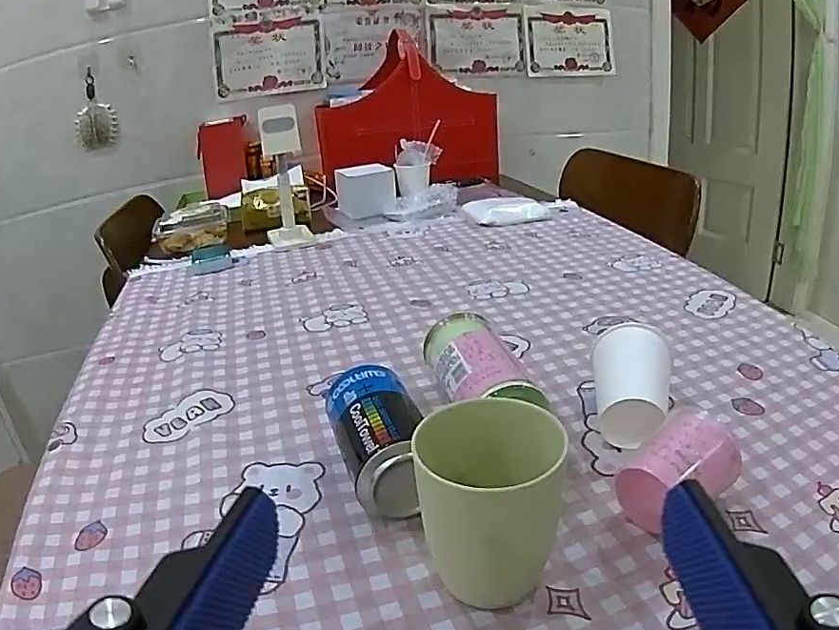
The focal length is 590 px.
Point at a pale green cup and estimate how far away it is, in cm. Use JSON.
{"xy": [490, 503], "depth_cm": 26.3}
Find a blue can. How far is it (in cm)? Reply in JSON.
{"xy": [371, 427], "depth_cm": 37.5}
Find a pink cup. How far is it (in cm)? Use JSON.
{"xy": [677, 465], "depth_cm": 34.1}
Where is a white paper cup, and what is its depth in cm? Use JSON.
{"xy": [628, 381], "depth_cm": 43.3}
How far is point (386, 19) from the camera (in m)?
1.314
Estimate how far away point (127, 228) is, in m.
0.963
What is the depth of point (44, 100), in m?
1.077
